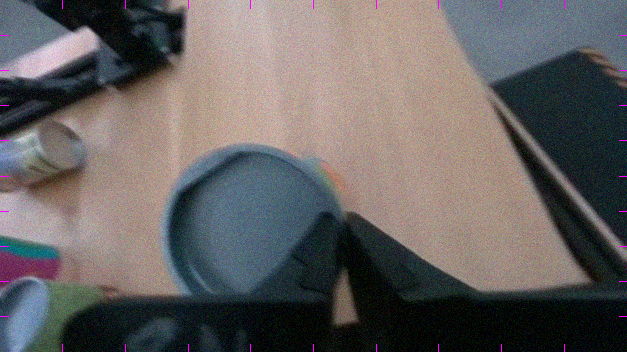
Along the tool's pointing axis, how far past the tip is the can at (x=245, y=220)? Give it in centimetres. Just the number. 0.7
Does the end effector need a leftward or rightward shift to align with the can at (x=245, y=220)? left
